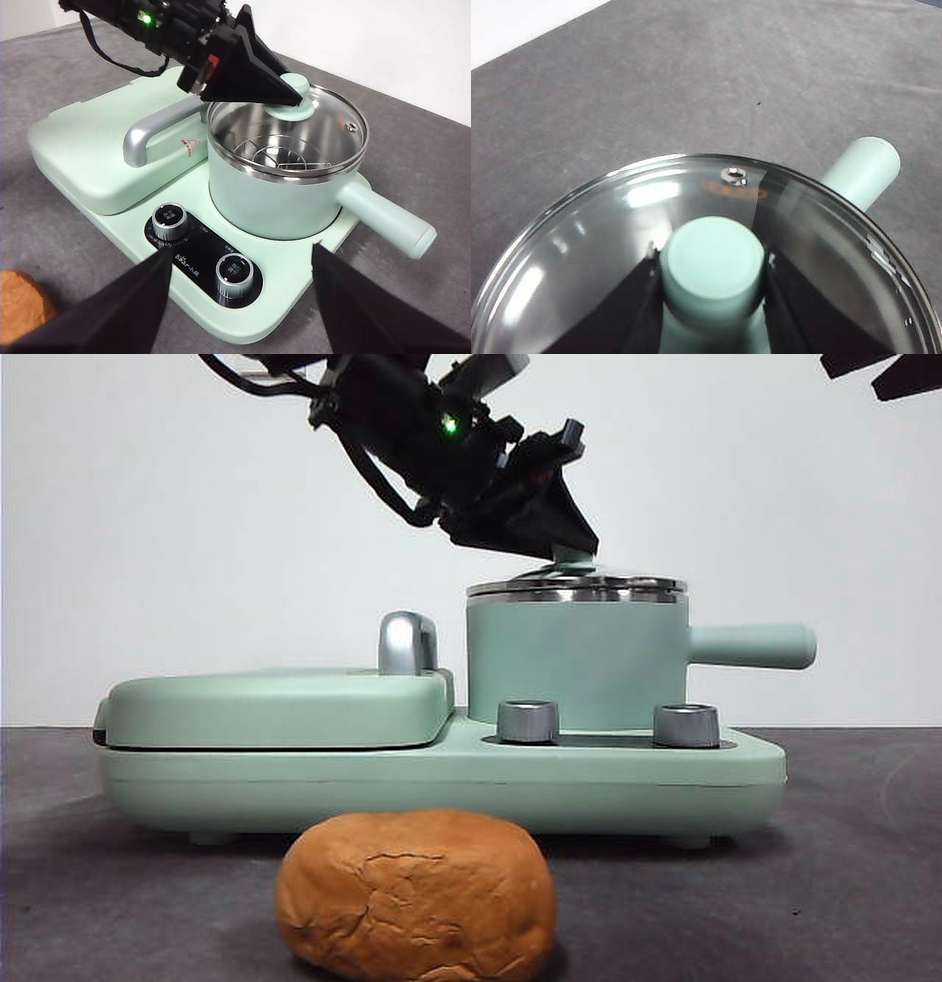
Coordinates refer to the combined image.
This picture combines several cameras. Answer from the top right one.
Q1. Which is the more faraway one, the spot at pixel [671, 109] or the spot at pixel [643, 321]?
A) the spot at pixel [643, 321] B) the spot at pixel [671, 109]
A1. B)

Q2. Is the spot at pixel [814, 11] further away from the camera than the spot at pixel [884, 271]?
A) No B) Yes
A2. B)

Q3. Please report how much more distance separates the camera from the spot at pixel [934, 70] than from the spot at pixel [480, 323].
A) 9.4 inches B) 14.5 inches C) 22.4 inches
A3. B)

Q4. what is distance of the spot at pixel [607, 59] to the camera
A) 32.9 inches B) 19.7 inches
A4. B)

